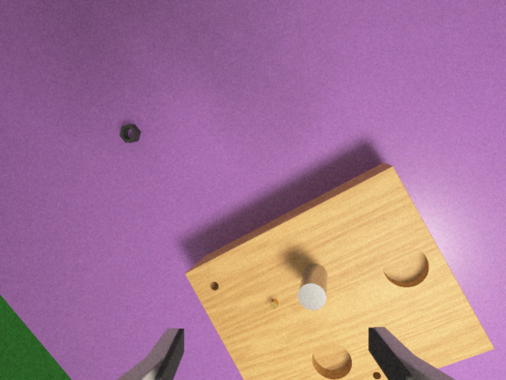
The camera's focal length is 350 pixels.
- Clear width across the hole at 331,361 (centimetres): 3.6
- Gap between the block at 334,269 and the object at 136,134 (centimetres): 15.2
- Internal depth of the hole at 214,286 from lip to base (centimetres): 1.2
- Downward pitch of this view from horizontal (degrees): 75
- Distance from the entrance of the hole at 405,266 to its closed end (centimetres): 1.2
